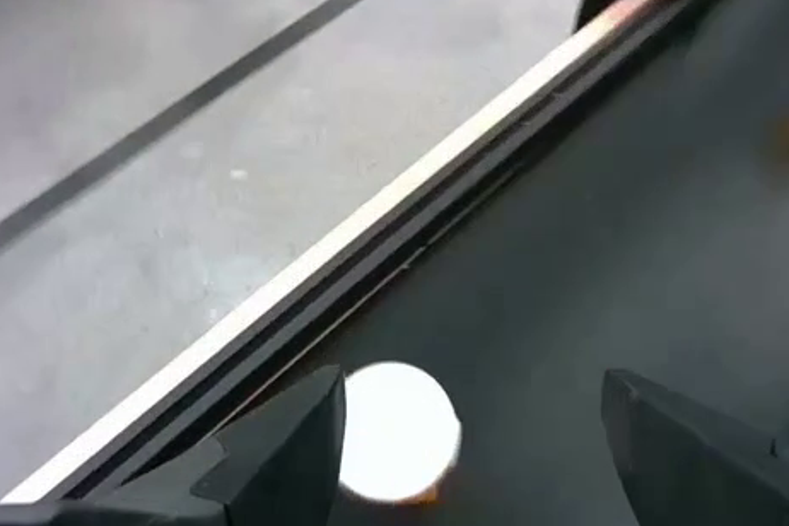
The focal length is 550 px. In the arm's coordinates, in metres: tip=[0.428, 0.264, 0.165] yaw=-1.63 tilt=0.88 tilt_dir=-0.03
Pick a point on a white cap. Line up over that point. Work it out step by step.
White cap: pixel (397, 434)
Where the gripper would land: (460, 512)
Gap right in the picture ≈ -0.023 m
Gap up in the picture ≈ 0.015 m
Picture right, in the arm's axes = (cos(yaw), sin(yaw)) = (cos(-1.63), sin(-1.63)) = (-0.059, -0.998)
Picture up, in the arm's axes = (-sin(yaw), cos(yaw)) = (0.998, -0.059)
Move = gap right × picture right + gap up × picture up = -0.023 × (-0.059, -0.998) + 0.015 × (0.998, -0.059) = (0.016, 0.022) m
Target = tip + move = (0.428, 0.264) + (0.016, 0.022) = (0.444, 0.286) m
Distance to move = √(0.016² + 0.022²) = 0.027 m
Lined up already (within 0.02 m)? 0.027 ≥ 0.02, so no
